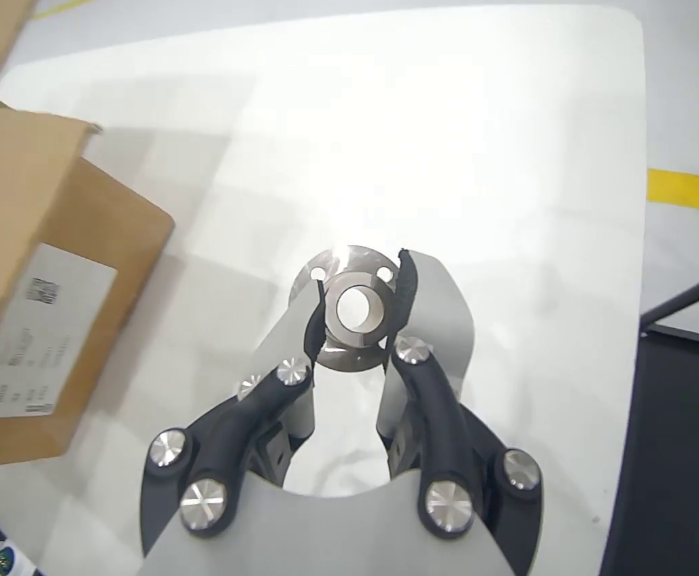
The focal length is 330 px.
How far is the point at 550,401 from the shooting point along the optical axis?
0.196 meters

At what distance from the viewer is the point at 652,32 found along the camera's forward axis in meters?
0.949

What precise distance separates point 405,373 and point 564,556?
0.622ft

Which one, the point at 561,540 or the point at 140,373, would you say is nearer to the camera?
the point at 561,540

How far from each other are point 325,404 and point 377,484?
2.40 inches

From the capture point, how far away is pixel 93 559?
0.233m

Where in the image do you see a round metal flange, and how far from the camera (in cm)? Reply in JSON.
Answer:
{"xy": [352, 336], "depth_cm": 12.6}

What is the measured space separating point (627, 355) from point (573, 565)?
0.124 meters

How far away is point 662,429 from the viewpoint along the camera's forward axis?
2.011ft

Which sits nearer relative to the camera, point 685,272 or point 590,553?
point 590,553

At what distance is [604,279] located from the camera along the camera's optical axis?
0.207 m

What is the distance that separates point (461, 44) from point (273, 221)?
0.239 m

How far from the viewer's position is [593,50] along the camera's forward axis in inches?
9.73

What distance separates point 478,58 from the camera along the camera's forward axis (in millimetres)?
276

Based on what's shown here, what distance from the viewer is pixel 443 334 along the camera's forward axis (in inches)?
3.61

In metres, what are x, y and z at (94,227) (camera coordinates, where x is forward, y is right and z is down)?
(0.231, -0.193, -0.045)

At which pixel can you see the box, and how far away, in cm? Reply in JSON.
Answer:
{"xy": [20, 316], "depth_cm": 19.7}

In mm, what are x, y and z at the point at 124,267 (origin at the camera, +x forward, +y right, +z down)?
(268, -195, -17)
